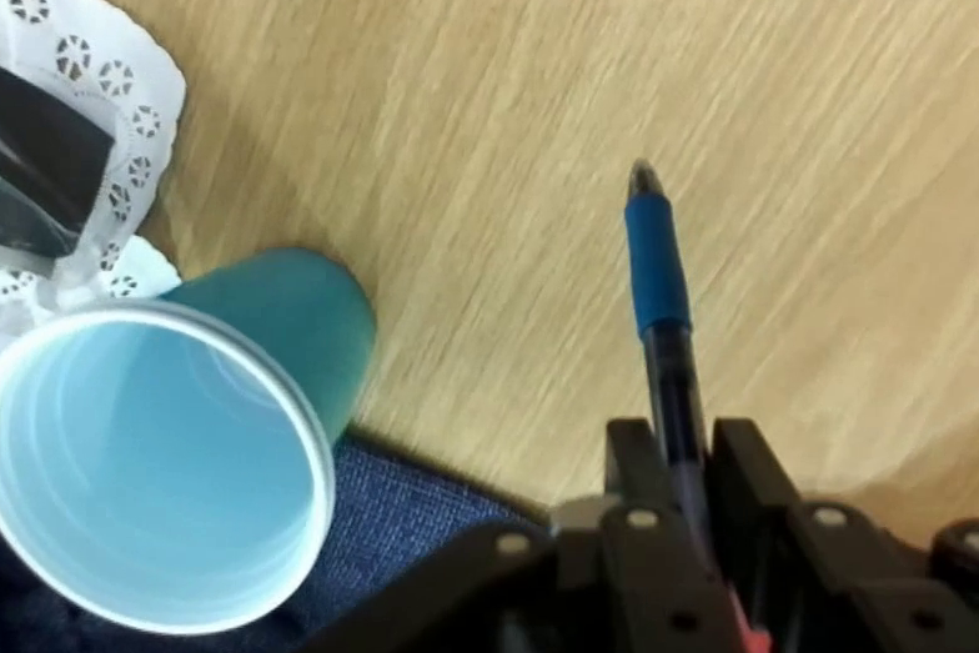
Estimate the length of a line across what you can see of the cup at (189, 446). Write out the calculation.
Physical size ≈ 9.4 cm
Edges: (144, 300), (244, 623)
Size in the image = √((244 − 144)² + (623 − 300)²) = 338 px
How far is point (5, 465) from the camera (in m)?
0.24
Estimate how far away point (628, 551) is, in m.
0.12
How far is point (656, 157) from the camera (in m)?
0.32
